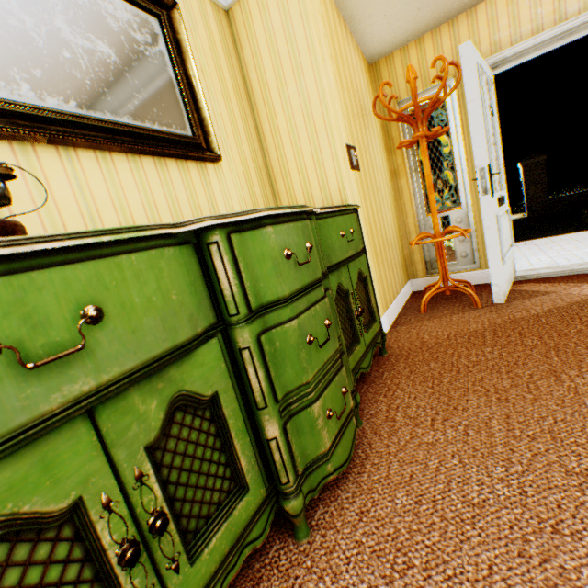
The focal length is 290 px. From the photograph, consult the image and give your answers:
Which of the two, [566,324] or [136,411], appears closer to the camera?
[136,411]

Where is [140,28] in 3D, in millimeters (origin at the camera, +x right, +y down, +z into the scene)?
(-895, -1547, 1710)

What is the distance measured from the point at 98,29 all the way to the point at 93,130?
1.88 feet

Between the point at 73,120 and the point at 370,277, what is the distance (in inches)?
76.6

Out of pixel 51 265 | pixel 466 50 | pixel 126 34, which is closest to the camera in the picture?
pixel 51 265

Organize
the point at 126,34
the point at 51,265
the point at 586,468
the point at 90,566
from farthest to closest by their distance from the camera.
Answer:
the point at 126,34 → the point at 586,468 → the point at 90,566 → the point at 51,265

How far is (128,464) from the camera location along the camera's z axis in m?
0.66

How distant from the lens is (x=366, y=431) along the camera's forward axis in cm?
157

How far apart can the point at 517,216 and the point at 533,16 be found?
47.0 feet

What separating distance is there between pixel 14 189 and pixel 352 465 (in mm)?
1853

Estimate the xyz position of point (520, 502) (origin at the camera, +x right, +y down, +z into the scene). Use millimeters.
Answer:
(791, 726, 1026)

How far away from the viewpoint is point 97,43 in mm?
1496

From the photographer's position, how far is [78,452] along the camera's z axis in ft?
1.94

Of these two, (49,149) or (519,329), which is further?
(519,329)

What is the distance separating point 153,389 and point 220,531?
0.48m

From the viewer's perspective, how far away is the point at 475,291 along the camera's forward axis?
3.30 metres

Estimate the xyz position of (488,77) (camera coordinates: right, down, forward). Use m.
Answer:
(1.78, -1.98, 2.69)

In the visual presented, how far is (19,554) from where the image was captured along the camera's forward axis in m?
0.53

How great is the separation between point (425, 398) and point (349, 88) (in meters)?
2.75

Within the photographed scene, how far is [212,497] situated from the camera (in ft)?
2.87

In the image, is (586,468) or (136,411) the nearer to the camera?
(136,411)

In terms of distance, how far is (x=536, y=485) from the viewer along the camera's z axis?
1067mm

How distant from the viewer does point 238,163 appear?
233 cm
